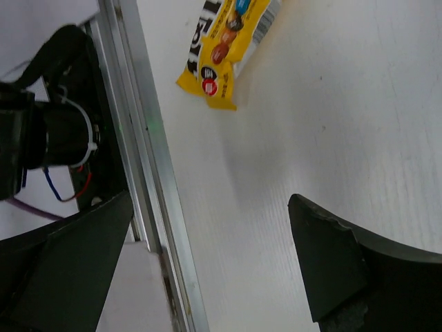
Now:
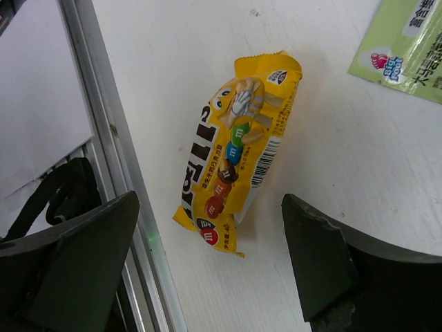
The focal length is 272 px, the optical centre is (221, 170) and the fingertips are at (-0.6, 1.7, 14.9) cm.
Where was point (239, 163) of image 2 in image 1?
[246, 13]
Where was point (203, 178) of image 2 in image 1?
[212, 30]
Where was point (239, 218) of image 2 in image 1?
[237, 71]
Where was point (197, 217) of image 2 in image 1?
[202, 66]
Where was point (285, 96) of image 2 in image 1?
out of view
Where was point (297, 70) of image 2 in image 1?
out of view
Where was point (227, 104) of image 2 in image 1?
out of view
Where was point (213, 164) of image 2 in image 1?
[222, 17]
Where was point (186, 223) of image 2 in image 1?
[189, 86]
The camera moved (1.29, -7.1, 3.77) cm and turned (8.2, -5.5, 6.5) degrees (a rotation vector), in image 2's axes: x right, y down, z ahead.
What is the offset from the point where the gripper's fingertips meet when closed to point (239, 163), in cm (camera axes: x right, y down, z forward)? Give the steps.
Same point in image 1: (246, 13)
Lens distortion: small
Corrected for the turn = (246, 13) rotated by (-8.2, 5.5, -6.5) degrees = (255, 57)
Shift in y = 57 - 163 = -106 px
Pixels from centre = 57 - 170 = -113 px
Depth = (focal length · move down - pixels from centre · move ahead) / shift = (272 · (-7.1) - (-113) · 3.77) / (-106) = (-1931.2 - (-426.01)) / (-106) = -1505.19 / (-106) = 14.2 cm
Right of the camera = (x - centre x) · depth / focal length = (239 - 221) · 14.2 / 272 = 0.9 cm
Down from the camera = (y - centre y) · depth / focal length = (163 - 170) · 14.2 / 272 = -0.4 cm
From the fingertips = (right, down, depth) - fingertips = (0.9, -0.4, 14.2) - (-0.6, 1.7, 14.9) = (1.5, -2.1, -0.7) cm
If I closed now, would that point be between the fingertips? no
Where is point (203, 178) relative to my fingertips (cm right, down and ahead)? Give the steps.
Same point in image 1: (212, 30)
Lens distortion: small
Corrected for the turn = (212, 30) rotated by (-8.2, 5.5, -6.5) degrees = (225, 77)
Shift in y = 77 - 178 = -101 px
Pixels from centre = 77 - 170 = -93 px
Depth = (focal length · move down - pixels from centre · move ahead) / shift = (272 · (-7.1) - (-93) · 3.77) / (-101) = (-1931.2 - (-350.61)) / (-101) = -1580.59 / (-101) = 15.6 cm
Right of the camera = (x - centre x) · depth / focal length = (203 - 221) · 15.6 / 272 = -1.0 cm
Down from the camera = (y - centre y) · depth / focal length = (178 - 170) · 15.6 / 272 = 0.5 cm
From the fingertips = (right, down, depth) - fingertips = (-1.0, 0.5, 15.6) - (-0.6, 1.7, 14.9) = (-0.4, -1.2, 0.7) cm
If I closed now, would that point be between the fingertips? maybe
